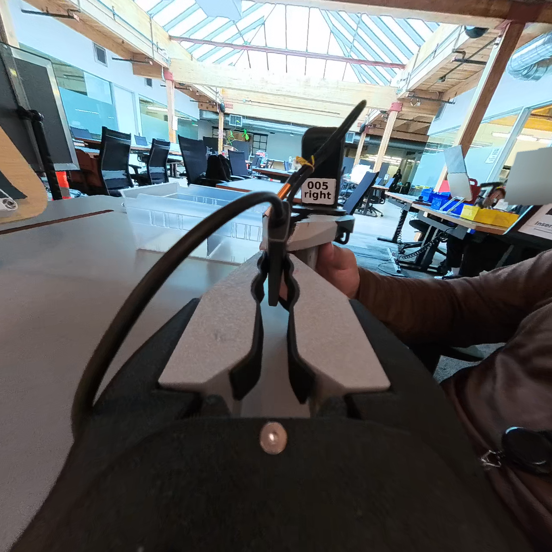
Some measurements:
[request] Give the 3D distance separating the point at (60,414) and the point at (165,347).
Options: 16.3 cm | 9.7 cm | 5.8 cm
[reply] 16.3 cm
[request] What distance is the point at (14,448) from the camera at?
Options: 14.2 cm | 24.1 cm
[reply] 14.2 cm
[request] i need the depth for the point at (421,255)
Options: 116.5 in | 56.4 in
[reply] 116.5 in
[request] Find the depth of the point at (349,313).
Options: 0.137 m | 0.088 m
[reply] 0.088 m
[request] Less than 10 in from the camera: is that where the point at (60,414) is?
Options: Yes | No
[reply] Yes
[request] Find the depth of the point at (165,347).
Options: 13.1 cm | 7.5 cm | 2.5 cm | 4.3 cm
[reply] 7.5 cm
